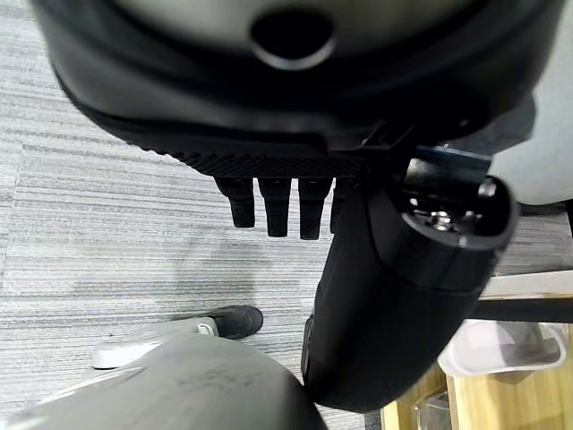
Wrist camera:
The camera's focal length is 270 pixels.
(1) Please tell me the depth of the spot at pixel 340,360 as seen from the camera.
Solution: 6.7 cm
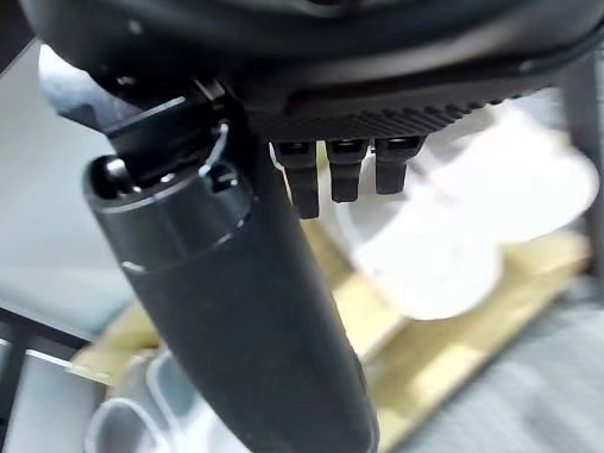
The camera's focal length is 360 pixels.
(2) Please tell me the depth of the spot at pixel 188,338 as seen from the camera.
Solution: 6.3 cm
